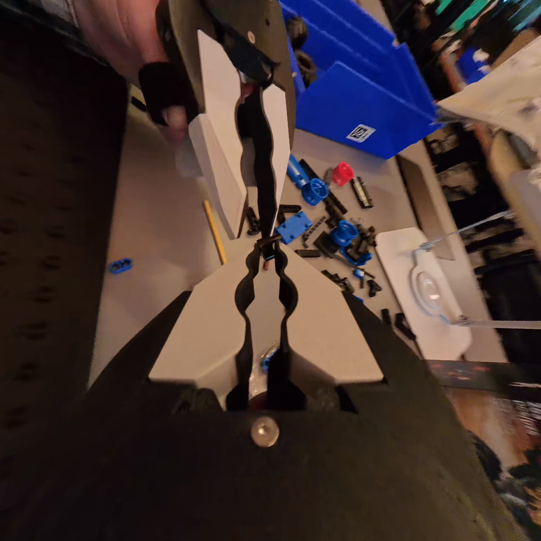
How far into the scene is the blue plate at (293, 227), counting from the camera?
288 millimetres
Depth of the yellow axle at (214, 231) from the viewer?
235 millimetres
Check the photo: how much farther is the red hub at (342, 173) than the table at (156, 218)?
145 millimetres
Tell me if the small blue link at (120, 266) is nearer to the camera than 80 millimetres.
no
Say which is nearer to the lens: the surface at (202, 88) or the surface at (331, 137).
the surface at (202, 88)
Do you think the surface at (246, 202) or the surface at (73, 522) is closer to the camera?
the surface at (73, 522)
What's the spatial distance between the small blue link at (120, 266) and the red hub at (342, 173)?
322 millimetres
